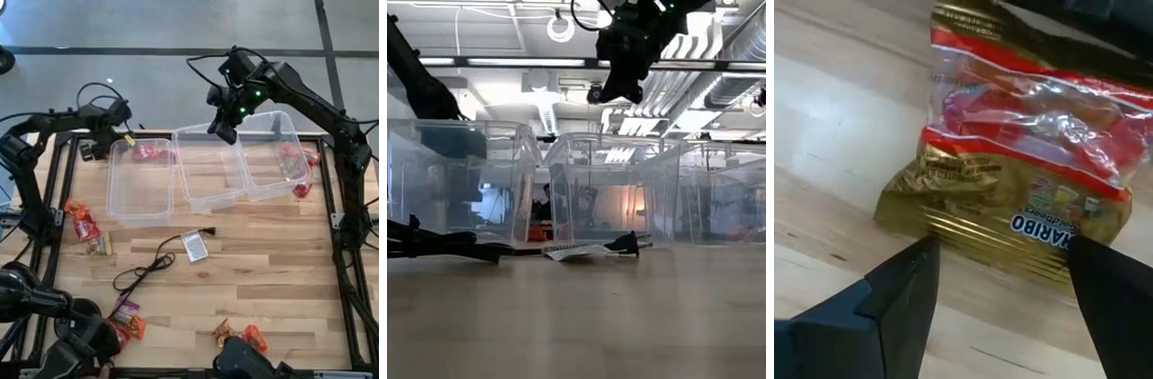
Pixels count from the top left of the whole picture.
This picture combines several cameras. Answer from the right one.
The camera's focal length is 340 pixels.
1. In the left-right direction, how far is the candy bag at pixel 1035,147 from the fingers (centimetres)?
0.5cm right.
2. Distance of the candy bag at pixel 1035,147 from the lens?
Options: 8.9cm | 18.0cm
8.9cm
